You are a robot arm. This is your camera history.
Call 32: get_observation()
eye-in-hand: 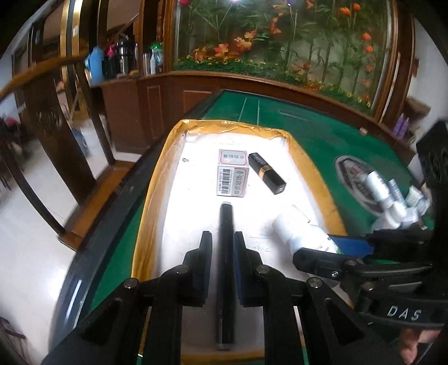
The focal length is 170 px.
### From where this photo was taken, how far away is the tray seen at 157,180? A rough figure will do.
About 7in from the camera.

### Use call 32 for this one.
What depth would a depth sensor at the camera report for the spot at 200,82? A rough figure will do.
The spot at 200,82 sits about 43in away.

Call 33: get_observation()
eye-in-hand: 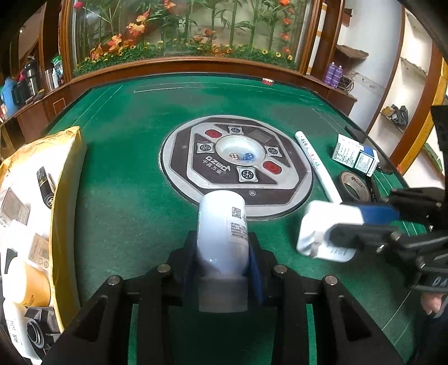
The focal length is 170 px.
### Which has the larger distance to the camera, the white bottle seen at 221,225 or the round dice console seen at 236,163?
Probably the round dice console.

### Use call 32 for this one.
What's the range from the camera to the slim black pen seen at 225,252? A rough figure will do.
It's roughly 5in from the lens.

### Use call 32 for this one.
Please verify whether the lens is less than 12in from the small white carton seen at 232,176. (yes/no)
yes

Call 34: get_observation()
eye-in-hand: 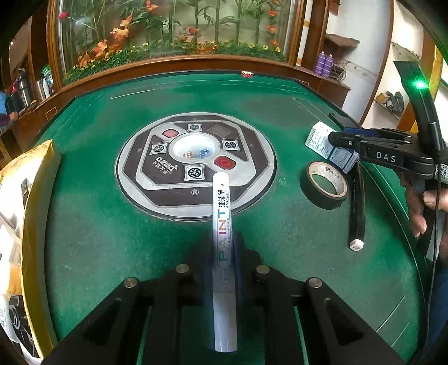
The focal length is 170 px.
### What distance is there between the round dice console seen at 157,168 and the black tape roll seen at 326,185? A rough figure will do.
Looks like 8in.

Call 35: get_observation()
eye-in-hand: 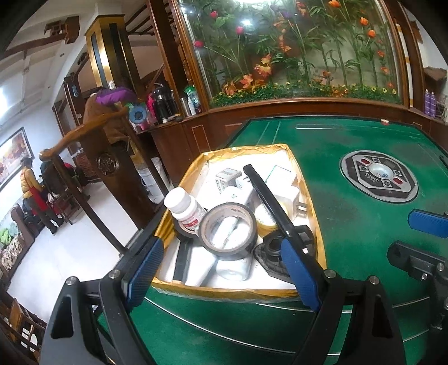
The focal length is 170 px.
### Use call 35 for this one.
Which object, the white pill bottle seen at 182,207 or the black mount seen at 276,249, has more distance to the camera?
The white pill bottle.

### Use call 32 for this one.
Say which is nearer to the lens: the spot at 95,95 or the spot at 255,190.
Closer: the spot at 255,190

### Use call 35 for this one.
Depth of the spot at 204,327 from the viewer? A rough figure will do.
Maybe 5in.

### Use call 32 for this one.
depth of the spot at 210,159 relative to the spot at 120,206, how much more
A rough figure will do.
The spot at 210,159 is farther by 3in.

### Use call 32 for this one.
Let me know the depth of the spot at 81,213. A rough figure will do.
The spot at 81,213 sits about 17in away.

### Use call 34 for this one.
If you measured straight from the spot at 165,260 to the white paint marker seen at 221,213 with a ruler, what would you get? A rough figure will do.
That's roughly 2in.

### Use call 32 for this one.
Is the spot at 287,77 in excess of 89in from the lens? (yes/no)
no

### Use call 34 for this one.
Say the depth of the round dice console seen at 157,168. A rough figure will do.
I'd say 7in.

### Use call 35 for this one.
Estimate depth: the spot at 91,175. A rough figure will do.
The camera is 110in from the spot at 91,175.

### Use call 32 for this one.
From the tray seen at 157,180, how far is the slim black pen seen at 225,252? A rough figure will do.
Straight line: 4in.

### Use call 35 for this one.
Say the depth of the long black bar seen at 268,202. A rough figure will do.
About 7in.

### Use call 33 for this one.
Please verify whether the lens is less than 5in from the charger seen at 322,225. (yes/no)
yes

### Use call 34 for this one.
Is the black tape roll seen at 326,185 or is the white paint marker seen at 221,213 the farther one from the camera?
The black tape roll, I'd say.

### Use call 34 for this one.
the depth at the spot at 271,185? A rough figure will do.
Approximately 7in.

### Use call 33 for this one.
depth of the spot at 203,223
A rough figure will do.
Maybe 4in.

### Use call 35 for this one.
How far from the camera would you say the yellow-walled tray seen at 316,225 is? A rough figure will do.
The yellow-walled tray seen at 316,225 sits about 6in away.

